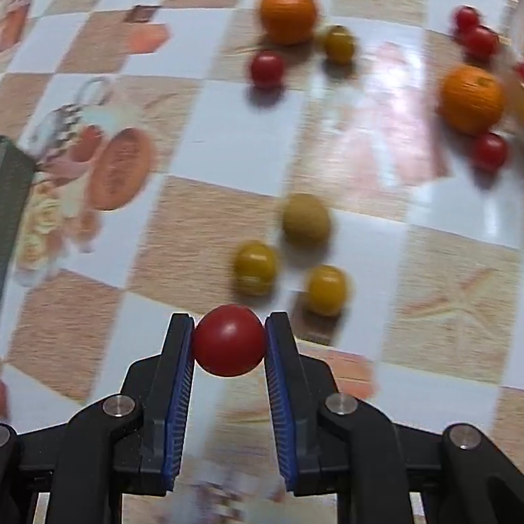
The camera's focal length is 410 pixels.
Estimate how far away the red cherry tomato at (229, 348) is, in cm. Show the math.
Physical size: about 2.2 cm
Edge pixels: (229, 304), (229, 377)
Apparent size = 377 - 304 = 73 px
Depth = focal length * physical size / apparent size = 410 * 2.2 / 73 = 12.4 cm
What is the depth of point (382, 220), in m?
0.188
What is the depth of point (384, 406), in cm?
15.9
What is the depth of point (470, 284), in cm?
16.7
